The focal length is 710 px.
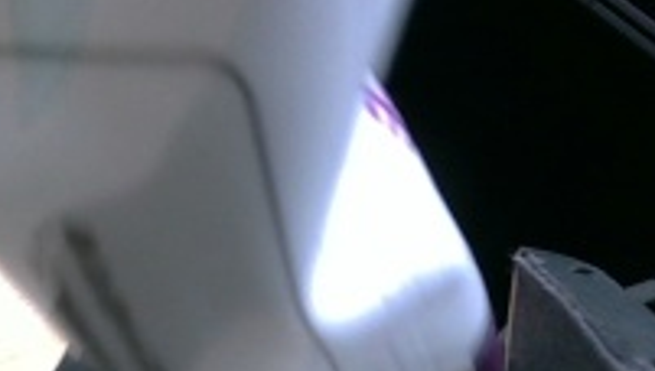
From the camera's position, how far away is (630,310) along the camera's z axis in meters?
0.085

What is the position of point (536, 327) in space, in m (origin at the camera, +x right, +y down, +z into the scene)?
(0.028, 0.019, 0.094)

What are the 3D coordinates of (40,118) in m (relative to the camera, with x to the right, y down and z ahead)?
(-0.022, -0.005, 0.055)

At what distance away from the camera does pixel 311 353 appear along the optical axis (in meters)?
0.074

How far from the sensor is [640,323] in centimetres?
8.2

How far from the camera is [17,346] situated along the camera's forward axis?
280 millimetres

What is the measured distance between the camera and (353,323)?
0.250 feet

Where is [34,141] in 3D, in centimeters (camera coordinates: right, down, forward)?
(-2.3, -0.3, 5.6)

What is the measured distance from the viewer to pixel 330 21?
2.40 inches

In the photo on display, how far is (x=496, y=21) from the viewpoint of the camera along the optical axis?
91.4cm

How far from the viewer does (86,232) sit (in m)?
0.060

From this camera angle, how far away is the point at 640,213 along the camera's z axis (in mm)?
926
